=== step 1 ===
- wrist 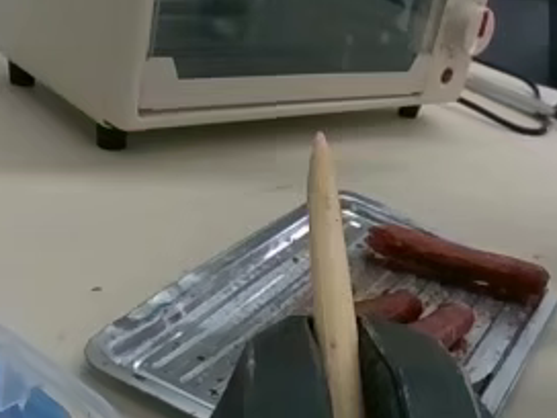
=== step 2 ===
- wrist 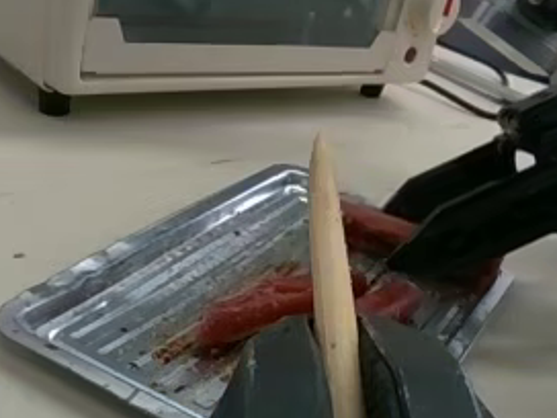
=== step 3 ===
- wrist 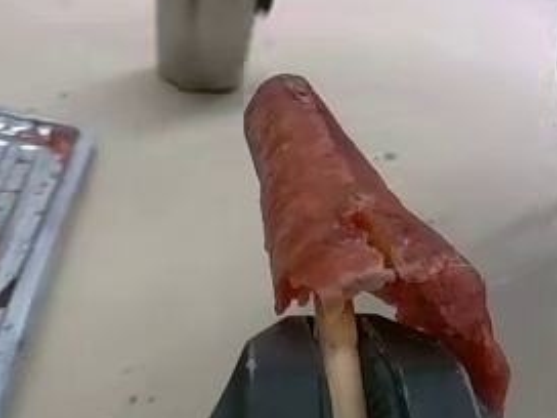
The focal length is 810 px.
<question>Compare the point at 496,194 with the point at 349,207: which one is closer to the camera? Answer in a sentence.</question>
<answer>Of the point at 496,194 and the point at 349,207, the one in front from the camera's view is the point at 349,207.</answer>
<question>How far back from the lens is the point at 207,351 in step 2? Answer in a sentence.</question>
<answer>From where the picture was taken, the point at 207,351 in step 2 is about 28.4cm away.</answer>
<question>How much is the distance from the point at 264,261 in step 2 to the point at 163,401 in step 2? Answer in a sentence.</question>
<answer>The straight-line distance between the point at 264,261 in step 2 and the point at 163,401 in step 2 is 12.2cm.</answer>
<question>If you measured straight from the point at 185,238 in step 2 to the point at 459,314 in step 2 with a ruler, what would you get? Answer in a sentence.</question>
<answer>The real-world distance between the point at 185,238 in step 2 and the point at 459,314 in step 2 is approximately 12.5cm.</answer>
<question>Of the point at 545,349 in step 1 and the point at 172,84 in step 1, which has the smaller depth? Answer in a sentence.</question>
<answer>In the comparison between the point at 545,349 in step 1 and the point at 172,84 in step 1, the closer to the camera is the point at 545,349 in step 1.</answer>
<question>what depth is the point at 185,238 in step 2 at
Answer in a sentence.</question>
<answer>Relative to the camera, the point at 185,238 in step 2 sits at a depth of 35.9cm.</answer>
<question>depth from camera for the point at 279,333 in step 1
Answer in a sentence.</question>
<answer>The point at 279,333 in step 1 is at a depth of 8.4cm.</answer>
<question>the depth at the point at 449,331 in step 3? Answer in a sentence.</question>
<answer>The z-distance from the camera to the point at 449,331 in step 3 is 9.0cm.</answer>
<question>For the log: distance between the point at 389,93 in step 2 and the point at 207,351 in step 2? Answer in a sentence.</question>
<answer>The straight-line distance between the point at 389,93 in step 2 and the point at 207,351 in step 2 is 47.6cm.</answer>
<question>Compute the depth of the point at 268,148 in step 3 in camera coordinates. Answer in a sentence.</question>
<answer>The distance between the lens and the point at 268,148 in step 3 is 15.5cm.</answer>
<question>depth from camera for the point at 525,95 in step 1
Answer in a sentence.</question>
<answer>The z-distance from the camera to the point at 525,95 in step 1 is 83.6cm.</answer>
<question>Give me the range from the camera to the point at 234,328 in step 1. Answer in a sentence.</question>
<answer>In camera coordinates, the point at 234,328 in step 1 has a depth of 32.7cm.</answer>
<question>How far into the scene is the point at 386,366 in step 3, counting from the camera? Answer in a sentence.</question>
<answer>Measured from the camera, the point at 386,366 in step 3 is 7.8cm away.</answer>
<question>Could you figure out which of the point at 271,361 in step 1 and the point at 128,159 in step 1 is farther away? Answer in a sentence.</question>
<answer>In terms of distance to the camera, between the point at 271,361 in step 1 and the point at 128,159 in step 1 the larger belongs to the point at 128,159 in step 1.</answer>
